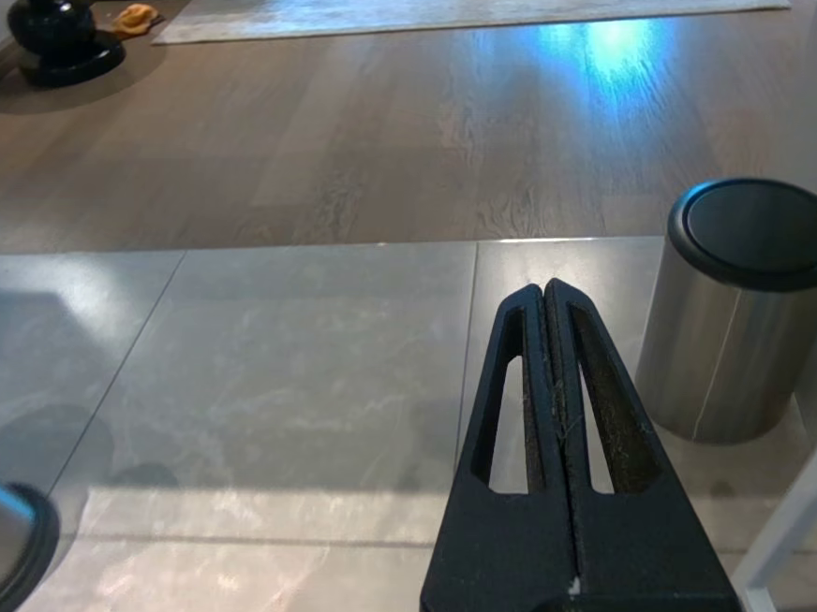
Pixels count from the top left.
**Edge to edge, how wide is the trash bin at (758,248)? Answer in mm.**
Maybe 195 mm.

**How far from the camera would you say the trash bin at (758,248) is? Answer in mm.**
About 670 mm from the camera.

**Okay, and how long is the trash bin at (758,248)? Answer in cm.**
Maybe 35.6 cm.

